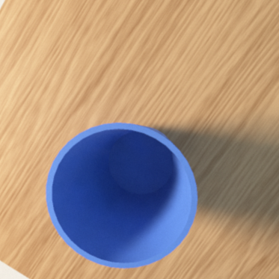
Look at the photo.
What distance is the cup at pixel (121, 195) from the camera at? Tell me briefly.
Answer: From the viewpoint of this photo, the cup at pixel (121, 195) is 25.2 centimeters away.
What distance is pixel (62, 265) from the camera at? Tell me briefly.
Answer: From the viewpoint of this photo, pixel (62, 265) is 28.2 centimeters away.
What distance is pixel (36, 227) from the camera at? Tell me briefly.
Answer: From the viewpoint of this photo, pixel (36, 227) is 28.0 centimeters away.
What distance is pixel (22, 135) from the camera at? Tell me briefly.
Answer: From the viewpoint of this photo, pixel (22, 135) is 26.9 centimeters away.
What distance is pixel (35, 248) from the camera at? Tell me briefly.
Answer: From the viewpoint of this photo, pixel (35, 248) is 28.3 centimeters away.
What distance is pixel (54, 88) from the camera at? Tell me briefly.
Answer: From the viewpoint of this photo, pixel (54, 88) is 26.1 centimeters away.
